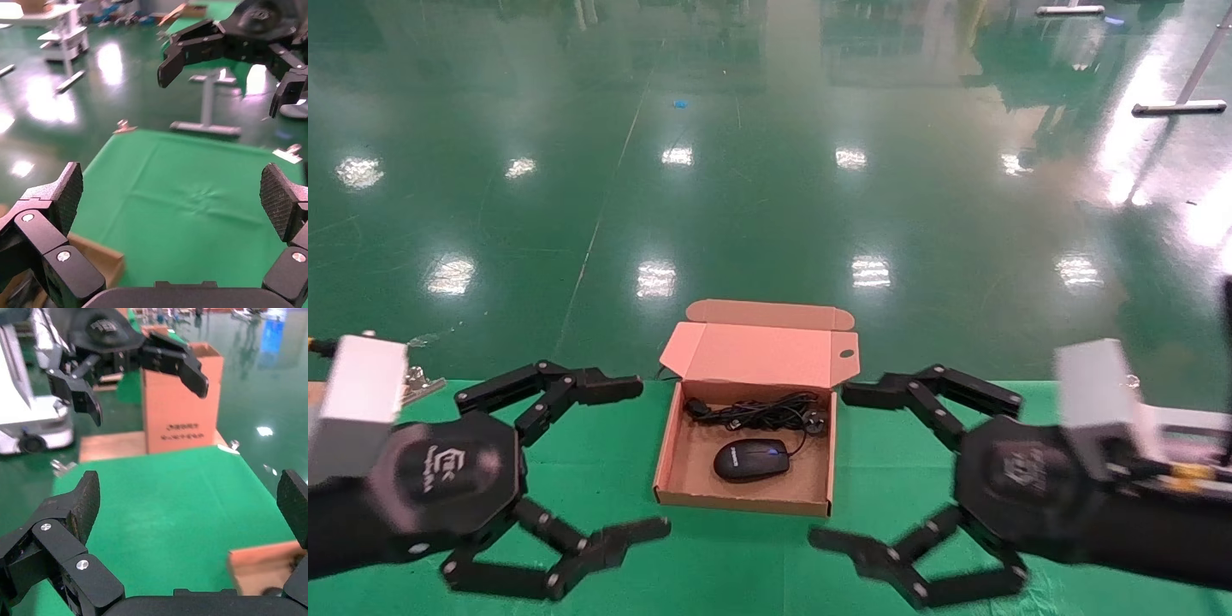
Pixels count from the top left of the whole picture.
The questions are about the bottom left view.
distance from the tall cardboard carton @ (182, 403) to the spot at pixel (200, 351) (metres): 0.4
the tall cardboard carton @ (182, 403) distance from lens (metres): 1.5
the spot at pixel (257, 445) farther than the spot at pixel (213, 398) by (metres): 0.6
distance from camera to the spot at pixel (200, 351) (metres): 1.6
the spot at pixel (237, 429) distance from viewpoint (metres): 2.3
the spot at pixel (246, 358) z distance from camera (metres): 3.8
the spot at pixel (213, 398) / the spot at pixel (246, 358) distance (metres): 2.7
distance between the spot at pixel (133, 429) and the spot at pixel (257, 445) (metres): 1.0
